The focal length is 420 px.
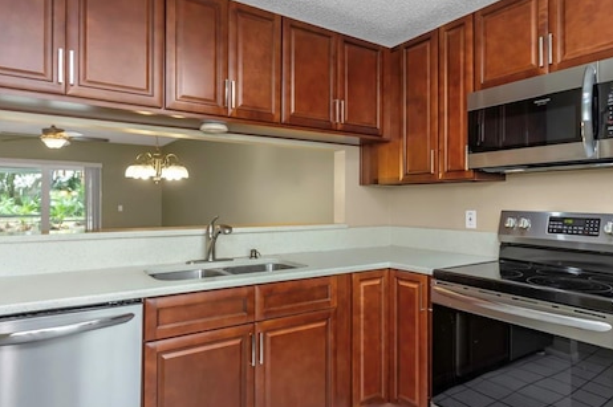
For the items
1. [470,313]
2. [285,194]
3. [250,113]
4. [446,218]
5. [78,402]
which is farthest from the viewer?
[285,194]

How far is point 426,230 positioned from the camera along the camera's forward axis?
2.88 meters

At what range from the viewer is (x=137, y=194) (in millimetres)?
8793

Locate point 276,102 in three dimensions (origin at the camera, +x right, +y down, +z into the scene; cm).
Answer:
(-16, -54, 229)

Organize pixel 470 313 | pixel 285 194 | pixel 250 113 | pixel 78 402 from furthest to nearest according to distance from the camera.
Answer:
pixel 285 194 > pixel 250 113 > pixel 470 313 > pixel 78 402

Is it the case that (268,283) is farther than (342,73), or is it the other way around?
(342,73)

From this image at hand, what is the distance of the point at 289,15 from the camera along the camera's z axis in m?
2.34

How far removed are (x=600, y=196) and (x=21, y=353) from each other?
2476 millimetres

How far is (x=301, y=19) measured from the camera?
2.39 metres

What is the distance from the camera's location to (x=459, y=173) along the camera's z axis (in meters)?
2.33

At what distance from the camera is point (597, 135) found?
5.63 ft

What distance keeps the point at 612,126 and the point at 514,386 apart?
3.76 ft

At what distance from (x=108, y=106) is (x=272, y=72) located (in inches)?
32.4

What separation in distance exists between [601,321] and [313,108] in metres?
1.70

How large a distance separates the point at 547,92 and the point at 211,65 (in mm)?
1596

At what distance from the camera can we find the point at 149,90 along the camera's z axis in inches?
77.2

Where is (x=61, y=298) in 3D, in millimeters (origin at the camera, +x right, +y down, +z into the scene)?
(-846, 331, 1542)

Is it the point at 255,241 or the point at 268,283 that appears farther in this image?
the point at 255,241

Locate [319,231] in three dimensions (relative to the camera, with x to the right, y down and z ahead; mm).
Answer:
(90, 185, 2839)

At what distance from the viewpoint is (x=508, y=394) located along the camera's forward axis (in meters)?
1.71

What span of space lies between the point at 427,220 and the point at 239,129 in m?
1.40

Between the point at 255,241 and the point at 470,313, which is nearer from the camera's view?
the point at 470,313

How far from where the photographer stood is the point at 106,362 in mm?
1609
